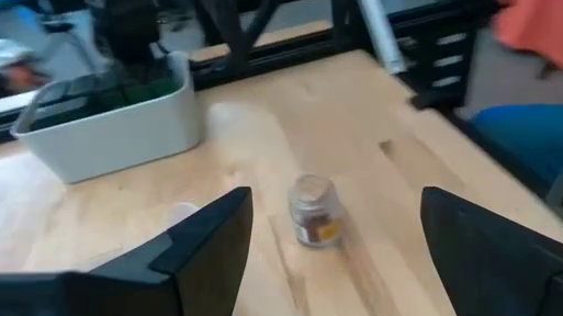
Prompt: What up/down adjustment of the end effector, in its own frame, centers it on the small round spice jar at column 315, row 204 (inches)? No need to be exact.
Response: down: 3

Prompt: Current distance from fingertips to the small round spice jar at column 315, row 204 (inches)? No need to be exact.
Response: 7

